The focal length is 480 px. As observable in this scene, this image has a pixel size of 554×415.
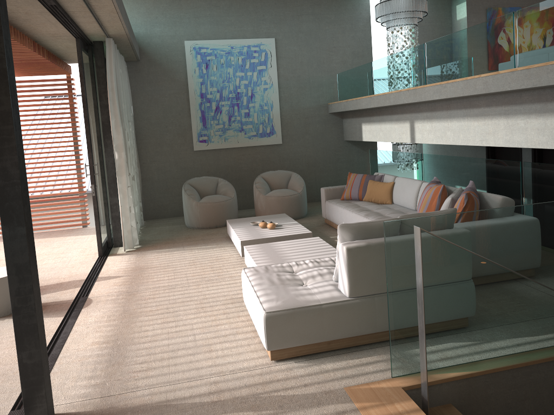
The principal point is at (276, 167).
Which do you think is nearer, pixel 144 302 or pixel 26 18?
pixel 144 302

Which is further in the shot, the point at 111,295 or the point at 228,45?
the point at 228,45

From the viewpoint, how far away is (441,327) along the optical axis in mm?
2995

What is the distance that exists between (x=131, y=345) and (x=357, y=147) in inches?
275

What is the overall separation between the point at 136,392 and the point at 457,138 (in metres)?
4.60

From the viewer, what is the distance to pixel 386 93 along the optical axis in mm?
7035

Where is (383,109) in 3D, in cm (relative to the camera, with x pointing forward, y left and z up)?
(783, -175, 94)

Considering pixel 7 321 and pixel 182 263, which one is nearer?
pixel 7 321

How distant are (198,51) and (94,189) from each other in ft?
12.2

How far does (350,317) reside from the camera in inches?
129

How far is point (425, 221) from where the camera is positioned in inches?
115

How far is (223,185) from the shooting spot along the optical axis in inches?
328

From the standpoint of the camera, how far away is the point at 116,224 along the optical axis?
6916 millimetres

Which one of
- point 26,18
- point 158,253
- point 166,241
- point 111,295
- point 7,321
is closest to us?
point 7,321

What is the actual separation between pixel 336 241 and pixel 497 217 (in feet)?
11.4

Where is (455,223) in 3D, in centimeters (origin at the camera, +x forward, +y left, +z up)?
(297, -111, -35)

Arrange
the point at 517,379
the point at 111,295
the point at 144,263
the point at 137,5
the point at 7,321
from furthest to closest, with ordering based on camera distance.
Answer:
1. the point at 137,5
2. the point at 144,263
3. the point at 111,295
4. the point at 7,321
5. the point at 517,379

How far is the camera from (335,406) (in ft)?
8.83

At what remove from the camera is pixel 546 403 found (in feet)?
10.1

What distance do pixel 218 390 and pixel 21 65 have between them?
6.20 meters

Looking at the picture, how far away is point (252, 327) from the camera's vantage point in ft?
12.6

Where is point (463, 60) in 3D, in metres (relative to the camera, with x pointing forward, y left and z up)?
(5.50, -2.14, 1.23)

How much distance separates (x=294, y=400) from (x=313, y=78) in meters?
7.44
